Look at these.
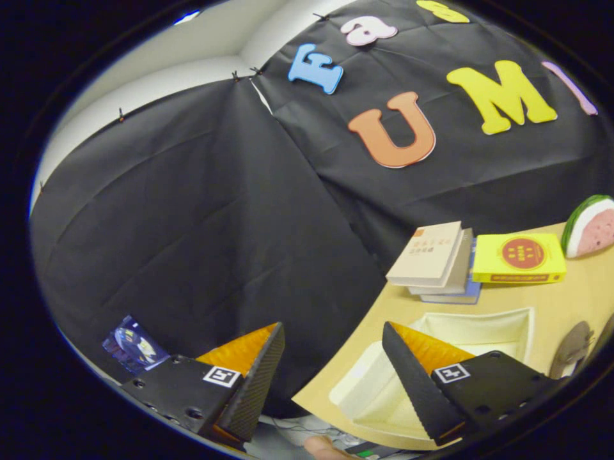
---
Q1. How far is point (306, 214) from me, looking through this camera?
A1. 96.5cm

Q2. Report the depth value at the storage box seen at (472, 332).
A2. 23.2cm

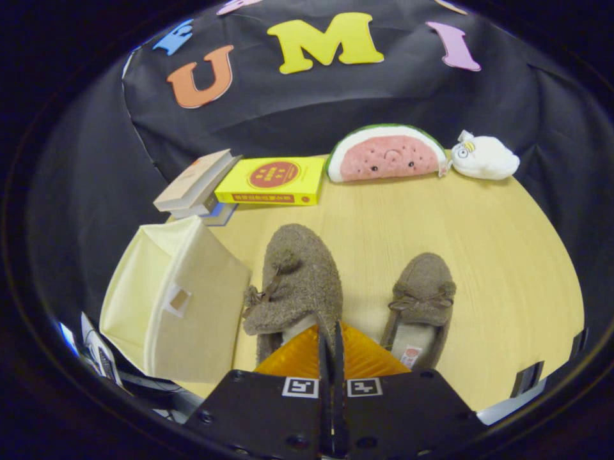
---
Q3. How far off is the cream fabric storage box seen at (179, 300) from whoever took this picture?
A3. 19.7cm

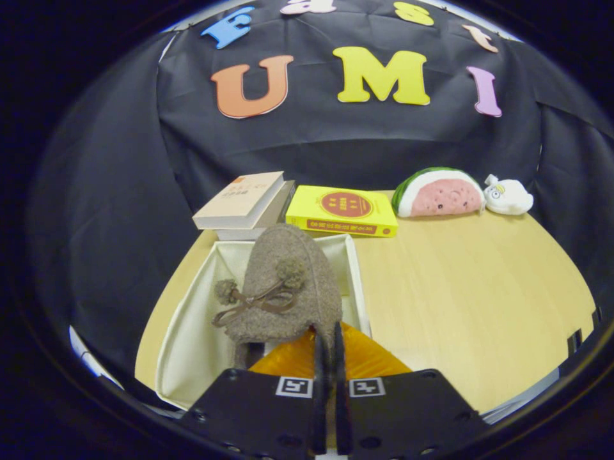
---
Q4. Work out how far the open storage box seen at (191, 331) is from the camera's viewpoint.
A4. 18.7cm

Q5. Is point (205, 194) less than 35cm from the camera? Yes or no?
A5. No

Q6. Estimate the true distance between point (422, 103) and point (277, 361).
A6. 92.5cm

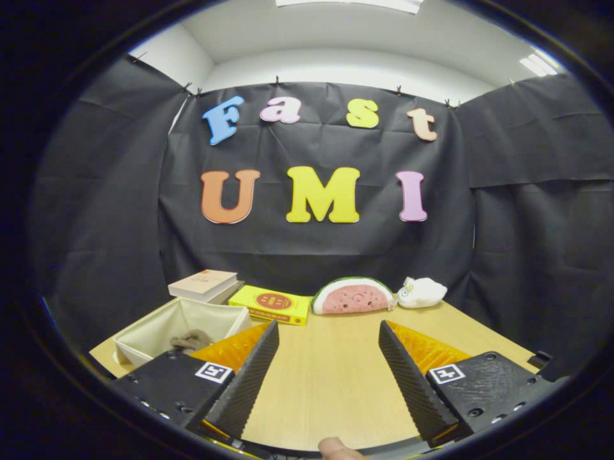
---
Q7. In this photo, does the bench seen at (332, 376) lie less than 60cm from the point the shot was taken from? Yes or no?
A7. Yes

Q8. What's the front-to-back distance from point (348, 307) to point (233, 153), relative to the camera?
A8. 38.3cm

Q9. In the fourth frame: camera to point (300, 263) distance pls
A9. 101.4cm

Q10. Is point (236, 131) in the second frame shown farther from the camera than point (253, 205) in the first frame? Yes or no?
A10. No

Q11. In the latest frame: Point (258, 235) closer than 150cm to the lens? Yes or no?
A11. Yes

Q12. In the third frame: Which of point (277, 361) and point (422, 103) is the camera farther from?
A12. Point (422, 103)

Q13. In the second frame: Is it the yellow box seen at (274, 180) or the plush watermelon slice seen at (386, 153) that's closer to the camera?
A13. The plush watermelon slice

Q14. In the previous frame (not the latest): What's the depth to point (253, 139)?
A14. 73.4cm

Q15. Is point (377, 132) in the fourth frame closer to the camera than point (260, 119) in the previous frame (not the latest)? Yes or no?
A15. No

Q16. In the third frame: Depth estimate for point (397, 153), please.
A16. 70.9cm

